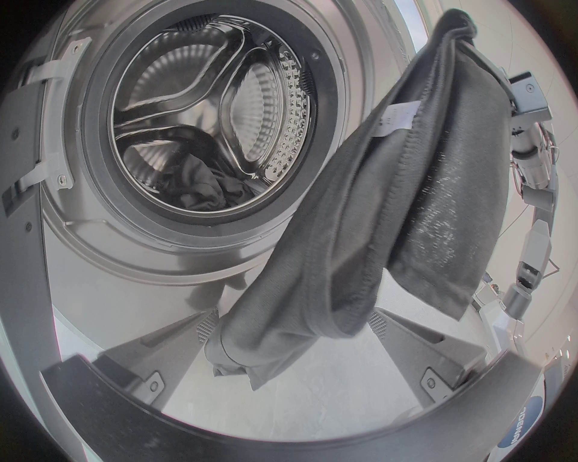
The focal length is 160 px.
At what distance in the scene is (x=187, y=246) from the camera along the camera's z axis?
0.601 ft

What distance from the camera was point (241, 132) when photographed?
387mm

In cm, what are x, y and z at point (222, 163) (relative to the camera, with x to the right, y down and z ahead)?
(-19.2, -19.5, 40.9)

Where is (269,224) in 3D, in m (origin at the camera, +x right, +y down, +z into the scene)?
(-0.032, -0.011, 0.265)

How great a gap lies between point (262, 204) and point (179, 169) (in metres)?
0.17

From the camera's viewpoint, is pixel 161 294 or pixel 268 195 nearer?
pixel 161 294

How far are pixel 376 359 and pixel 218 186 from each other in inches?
29.94

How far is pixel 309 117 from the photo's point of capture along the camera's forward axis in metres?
0.24

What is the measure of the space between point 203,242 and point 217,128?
1.052 feet

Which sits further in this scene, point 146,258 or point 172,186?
point 172,186

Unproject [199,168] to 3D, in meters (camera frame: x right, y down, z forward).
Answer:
(-0.165, -0.115, 0.254)

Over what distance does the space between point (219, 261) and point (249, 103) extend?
401 mm

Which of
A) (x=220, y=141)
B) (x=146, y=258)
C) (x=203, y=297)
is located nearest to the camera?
(x=146, y=258)

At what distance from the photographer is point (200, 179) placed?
25.1 cm

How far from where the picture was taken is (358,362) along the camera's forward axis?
41.7 centimetres

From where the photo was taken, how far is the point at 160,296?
7.50 inches

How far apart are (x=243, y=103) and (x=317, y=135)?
0.25 meters

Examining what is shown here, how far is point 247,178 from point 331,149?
0.32m

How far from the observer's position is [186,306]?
24.3 centimetres

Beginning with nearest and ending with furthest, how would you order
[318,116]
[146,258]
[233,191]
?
1. [146,258]
2. [318,116]
3. [233,191]

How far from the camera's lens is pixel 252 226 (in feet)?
0.84

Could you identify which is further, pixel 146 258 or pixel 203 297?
pixel 203 297

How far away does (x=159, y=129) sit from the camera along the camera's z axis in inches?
10.16
